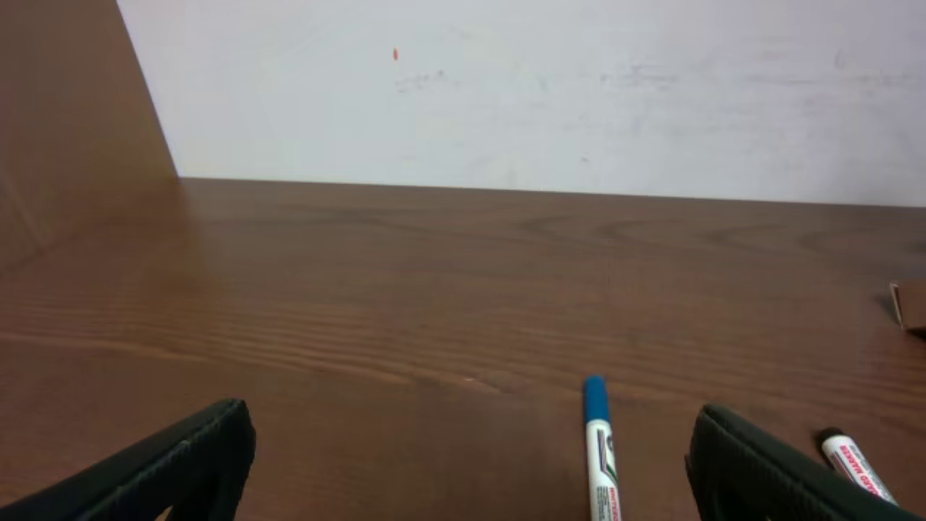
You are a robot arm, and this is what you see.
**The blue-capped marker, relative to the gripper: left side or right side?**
right

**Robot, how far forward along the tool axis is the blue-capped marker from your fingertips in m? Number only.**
0.123

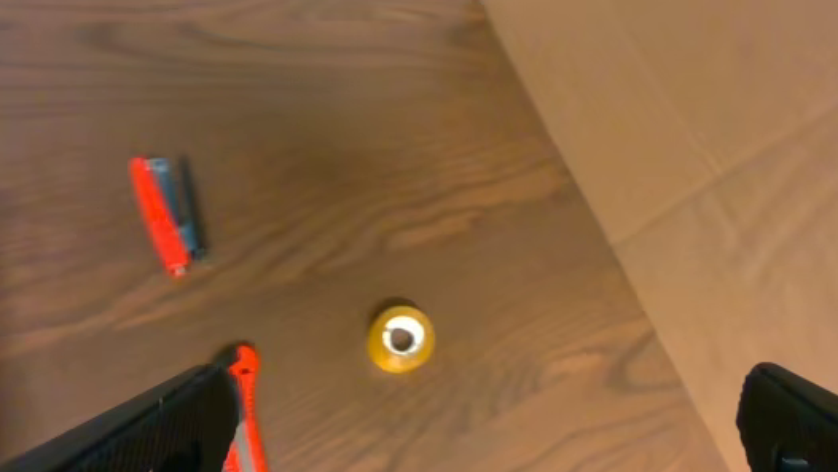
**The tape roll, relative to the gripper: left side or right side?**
left

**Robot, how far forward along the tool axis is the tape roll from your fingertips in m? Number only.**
0.305

